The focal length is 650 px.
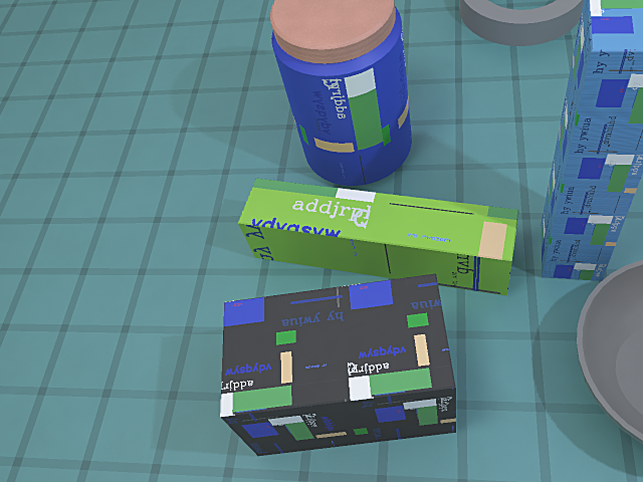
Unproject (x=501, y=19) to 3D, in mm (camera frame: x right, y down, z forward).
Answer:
(153, -188, 544)

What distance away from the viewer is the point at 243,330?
36.3 cm

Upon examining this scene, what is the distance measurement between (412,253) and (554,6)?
279 mm

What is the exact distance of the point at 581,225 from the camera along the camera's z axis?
0.376 metres

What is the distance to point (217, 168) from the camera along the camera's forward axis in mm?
539

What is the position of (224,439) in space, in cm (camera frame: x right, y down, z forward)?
(-6.1, 12.5, 41.3)

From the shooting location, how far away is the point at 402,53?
430 mm

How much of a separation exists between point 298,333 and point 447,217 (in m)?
0.130

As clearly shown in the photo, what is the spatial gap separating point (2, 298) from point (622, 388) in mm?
440

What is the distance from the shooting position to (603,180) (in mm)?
339

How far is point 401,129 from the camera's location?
0.472 metres

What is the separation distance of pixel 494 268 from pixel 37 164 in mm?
403

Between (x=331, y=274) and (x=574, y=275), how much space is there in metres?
0.166

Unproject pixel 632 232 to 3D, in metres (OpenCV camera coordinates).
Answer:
(0.216, -0.006, 0.440)

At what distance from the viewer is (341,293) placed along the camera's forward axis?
36.5 cm

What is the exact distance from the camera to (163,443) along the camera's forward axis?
0.419m

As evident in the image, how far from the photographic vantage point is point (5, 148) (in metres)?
0.596
